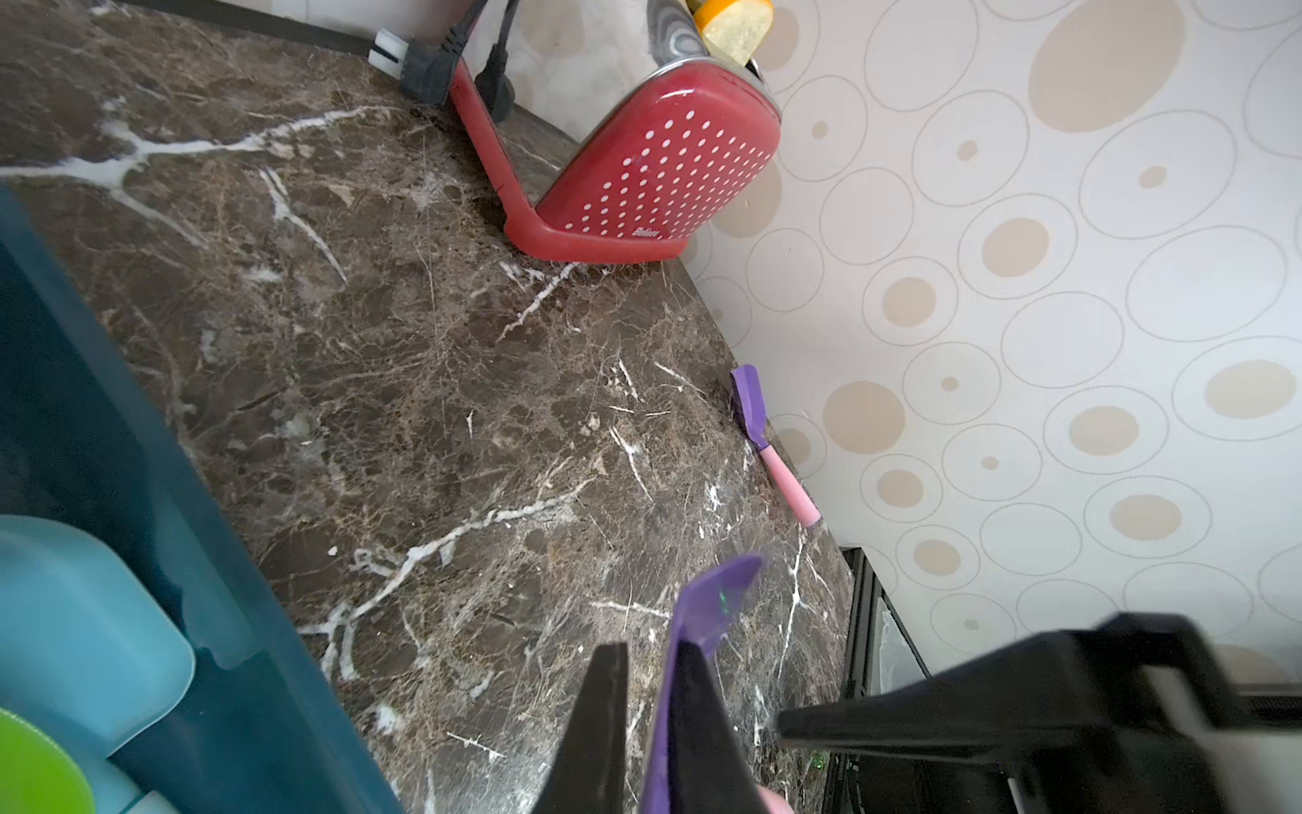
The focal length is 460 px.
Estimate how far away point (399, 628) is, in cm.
22.6
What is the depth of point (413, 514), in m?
0.251
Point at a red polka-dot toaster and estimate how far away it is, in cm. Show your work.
Pixel: (612, 199)
Opposite edges: (468, 131), (779, 131)
Apparent size = 779 - 468 = 311 px
Physical size ≈ 27.3 cm
Distance from the camera = focal length * physical size / apparent size = 460 * 27.3 / 311 = 40.4 cm
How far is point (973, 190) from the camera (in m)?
0.507
